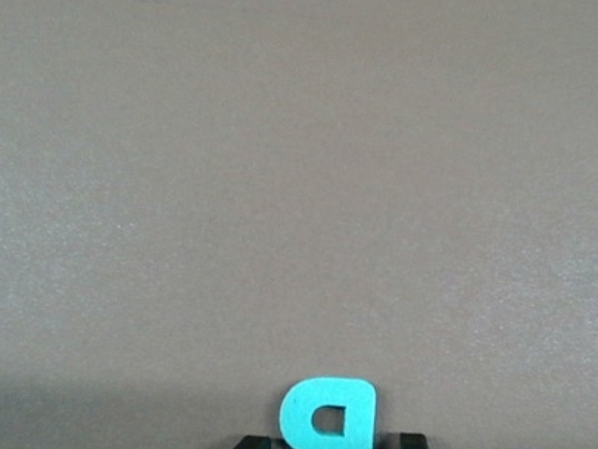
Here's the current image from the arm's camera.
depth from camera for the spot at pixel (89, 77)
Give it in millimeters. No need to be exact.

The depth is 181mm.

Are the camera and the spot at pixel (538, 252) more than 400mm apart?

no

camera to the spot at pixel (430, 351) distance pls
Give it in millimeters. No need to be exact.

Close to 157mm.

What's the range from the camera to the spot at pixel (149, 233), in millimeters? No need to be exact.

Maybe 169mm.

Compute the depth of the spot at pixel (249, 290) in camera coordinates. Give it in millimeters. No need to be exact.

Close to 163mm.

How far from the camera would you say the spot at pixel (579, 274) is, in millimeters? No need to be exact.

Around 159mm.

how far the spot at pixel (395, 265) from the spot at pixel (430, 351)
Give it in millimeters. No need to be exact.

26mm or so.

